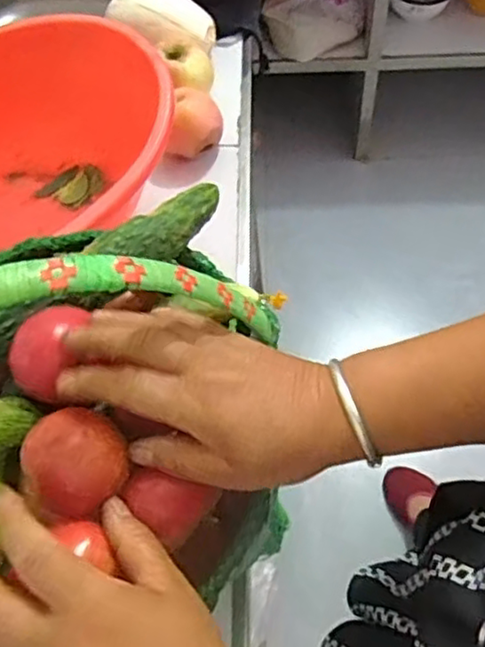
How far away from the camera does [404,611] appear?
41.1cm

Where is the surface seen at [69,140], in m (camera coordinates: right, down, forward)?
(-0.208, -0.225, 0.778)

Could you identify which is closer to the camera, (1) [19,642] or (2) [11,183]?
(1) [19,642]

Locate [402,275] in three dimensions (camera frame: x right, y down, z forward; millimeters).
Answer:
(383, -123, 1541)

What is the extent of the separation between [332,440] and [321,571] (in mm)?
915

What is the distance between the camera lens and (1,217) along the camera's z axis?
784 millimetres

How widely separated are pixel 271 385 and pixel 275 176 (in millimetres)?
1444

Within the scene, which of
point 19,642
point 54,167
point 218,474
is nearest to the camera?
point 19,642

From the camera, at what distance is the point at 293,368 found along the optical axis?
36.9 centimetres

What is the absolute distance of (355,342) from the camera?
4.662 feet

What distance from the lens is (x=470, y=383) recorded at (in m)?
0.335

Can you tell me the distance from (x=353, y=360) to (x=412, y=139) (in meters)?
1.444

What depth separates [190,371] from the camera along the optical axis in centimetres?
34.9

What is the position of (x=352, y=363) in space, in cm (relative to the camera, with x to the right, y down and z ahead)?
(6.1, 1.9, 36.5)

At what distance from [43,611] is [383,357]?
202 millimetres

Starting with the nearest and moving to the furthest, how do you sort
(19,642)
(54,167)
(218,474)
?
(19,642) → (218,474) → (54,167)

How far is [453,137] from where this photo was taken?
165.0 centimetres

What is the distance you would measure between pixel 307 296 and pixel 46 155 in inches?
30.40

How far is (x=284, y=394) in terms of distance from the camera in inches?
13.73

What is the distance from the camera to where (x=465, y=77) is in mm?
1473

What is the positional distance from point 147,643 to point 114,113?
60.1cm
